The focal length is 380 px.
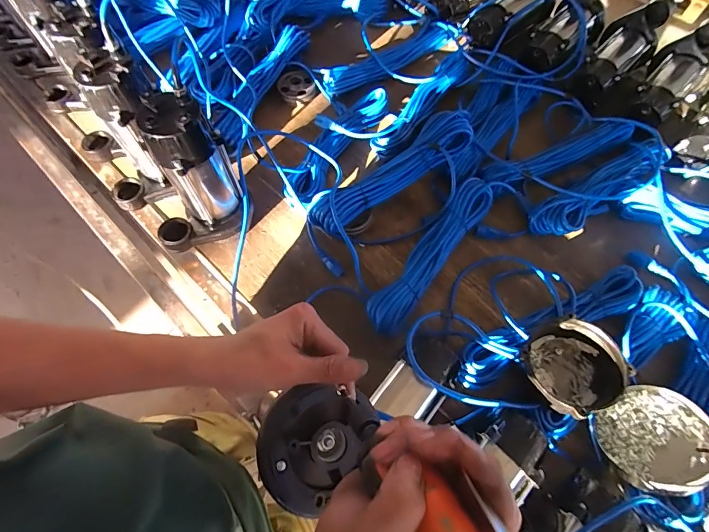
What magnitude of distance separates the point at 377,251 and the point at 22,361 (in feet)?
1.758

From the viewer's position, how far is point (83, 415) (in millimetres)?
403

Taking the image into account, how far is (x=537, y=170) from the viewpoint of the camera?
797 mm

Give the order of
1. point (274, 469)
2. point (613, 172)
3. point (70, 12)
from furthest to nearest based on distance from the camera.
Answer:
1. point (613, 172)
2. point (70, 12)
3. point (274, 469)

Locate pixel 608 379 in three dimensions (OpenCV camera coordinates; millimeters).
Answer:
(366, 163, 548)

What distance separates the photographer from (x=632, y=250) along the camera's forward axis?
0.741 meters

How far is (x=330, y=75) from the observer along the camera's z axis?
2.886 feet

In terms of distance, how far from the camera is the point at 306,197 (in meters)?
0.726

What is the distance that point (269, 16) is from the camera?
37.34 inches

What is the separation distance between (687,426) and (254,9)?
1.181 meters

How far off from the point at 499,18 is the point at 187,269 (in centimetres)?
94.9

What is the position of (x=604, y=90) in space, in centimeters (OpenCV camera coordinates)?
(55.4, -38.8, 84.3)

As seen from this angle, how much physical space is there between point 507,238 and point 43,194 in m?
2.141

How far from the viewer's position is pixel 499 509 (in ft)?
0.605

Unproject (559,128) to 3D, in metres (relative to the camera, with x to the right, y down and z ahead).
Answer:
(0.468, -0.313, 0.867)

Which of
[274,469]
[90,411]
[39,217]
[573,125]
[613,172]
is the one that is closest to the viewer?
[274,469]

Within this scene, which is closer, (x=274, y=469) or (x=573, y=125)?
(x=274, y=469)

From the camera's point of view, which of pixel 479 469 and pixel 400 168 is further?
pixel 400 168

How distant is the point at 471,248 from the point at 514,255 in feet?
0.259

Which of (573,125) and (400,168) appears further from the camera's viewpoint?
(573,125)

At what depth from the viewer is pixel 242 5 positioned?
1.012 meters

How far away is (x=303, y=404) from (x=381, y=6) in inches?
42.68

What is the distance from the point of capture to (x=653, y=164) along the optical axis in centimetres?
75.9
